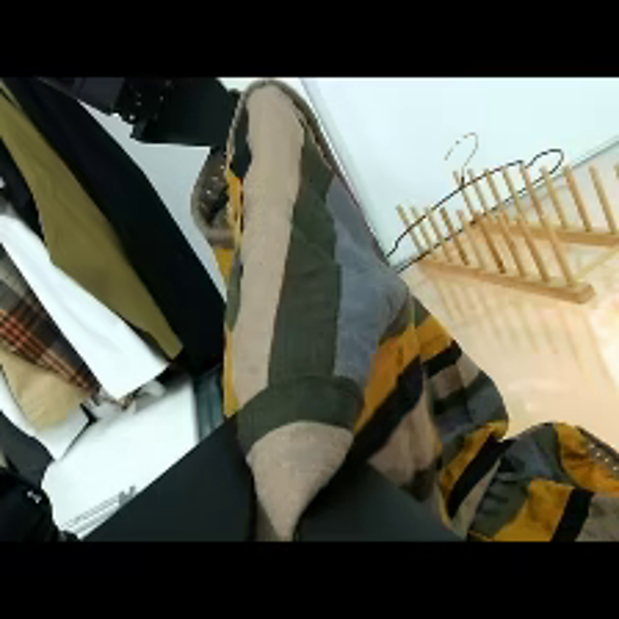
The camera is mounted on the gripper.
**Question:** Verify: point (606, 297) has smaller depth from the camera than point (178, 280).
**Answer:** Yes.

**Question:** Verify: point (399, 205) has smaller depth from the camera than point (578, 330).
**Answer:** No.

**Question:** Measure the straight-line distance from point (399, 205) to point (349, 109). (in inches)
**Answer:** Approximately 6.3 inches.

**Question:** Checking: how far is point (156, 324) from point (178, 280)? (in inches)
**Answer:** Approximately 2.9 inches.

